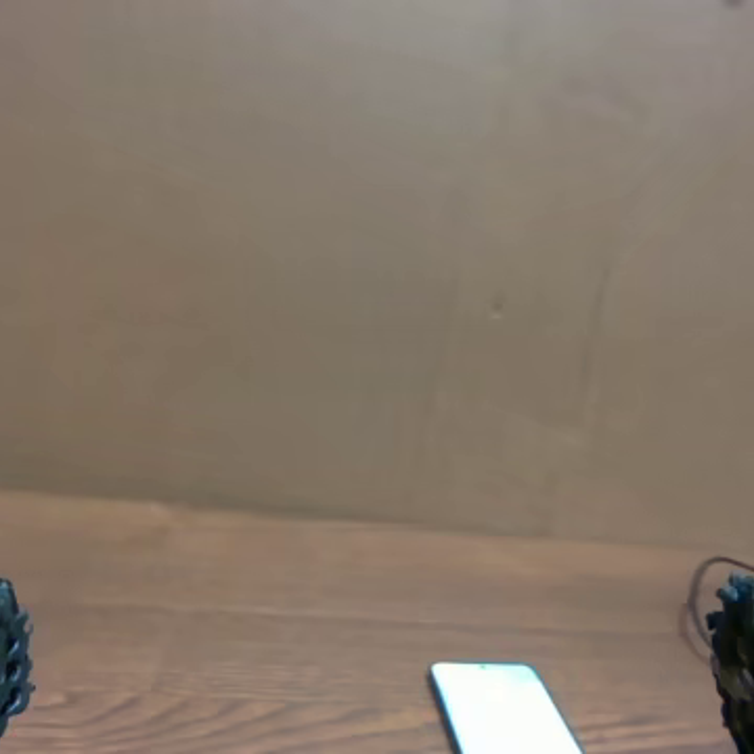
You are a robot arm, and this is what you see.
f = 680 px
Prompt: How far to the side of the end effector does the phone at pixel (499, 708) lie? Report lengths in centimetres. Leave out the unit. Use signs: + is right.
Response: 9.1

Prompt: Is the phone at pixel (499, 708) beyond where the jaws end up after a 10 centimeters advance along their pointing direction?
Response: Yes

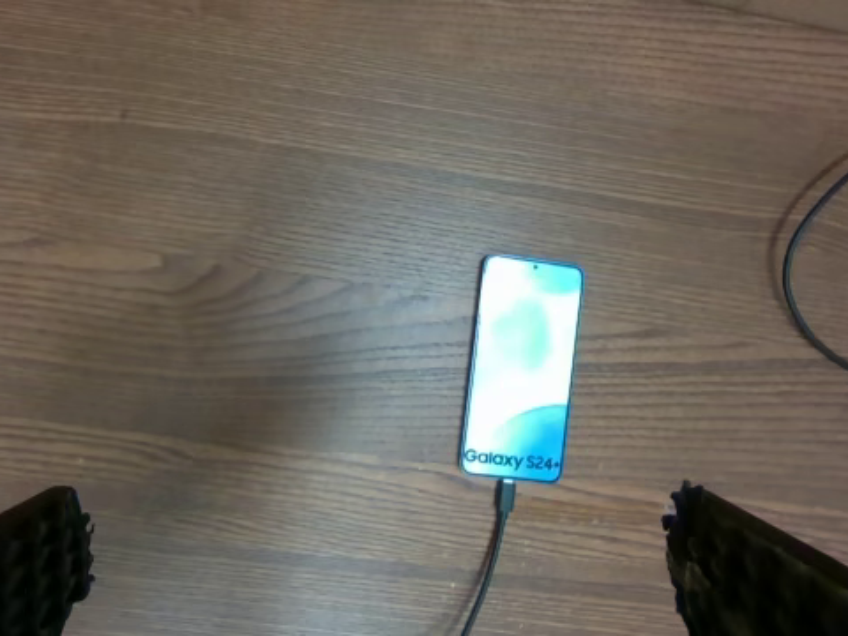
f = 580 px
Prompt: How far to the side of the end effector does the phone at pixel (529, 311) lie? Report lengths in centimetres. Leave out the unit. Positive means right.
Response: 11.9

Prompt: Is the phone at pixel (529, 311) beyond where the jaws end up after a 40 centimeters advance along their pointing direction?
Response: No

